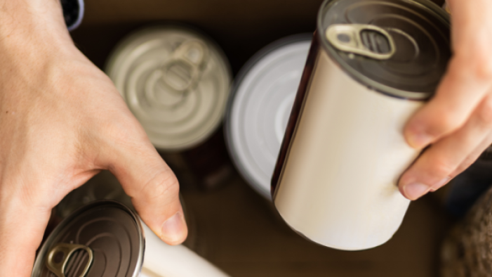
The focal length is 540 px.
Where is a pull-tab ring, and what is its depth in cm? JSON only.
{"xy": [362, 40], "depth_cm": 24.5}
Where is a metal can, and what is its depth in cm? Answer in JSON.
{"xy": [359, 115], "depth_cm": 24.1}
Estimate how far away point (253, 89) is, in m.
0.45
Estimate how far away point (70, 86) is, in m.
0.33
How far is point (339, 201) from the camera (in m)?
0.28
